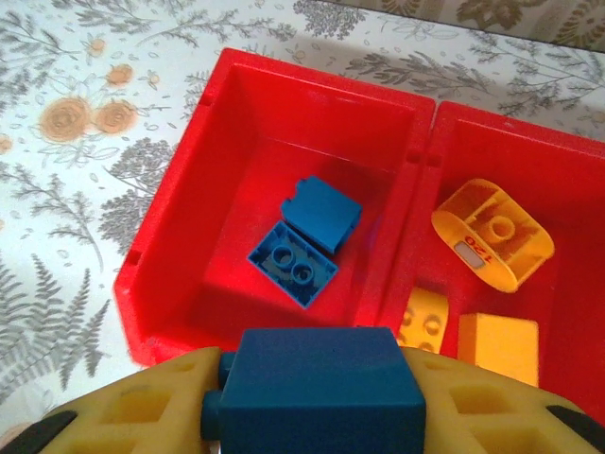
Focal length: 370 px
Prompt: What depth does the camera see the studded blue brick at [293, 267] at?
1: 22cm
2: 45cm
Response: 1

Prompt: How far are the plain-faced blue brick at [321, 212] and the plain orange block at [500, 348] from each other?
1: 12cm
2: 7cm
Response: 1

Prompt: How wide must the gripper open to fit around the plain-faced blue brick at [321, 212]?
1: 4cm
2: 8cm
Response: 1

Prompt: Which lies at the greater depth: the glossy red tray at [170, 236] or the plain-faced blue brick at [321, 212]?
1: the glossy red tray
2: the plain-faced blue brick
Response: 2

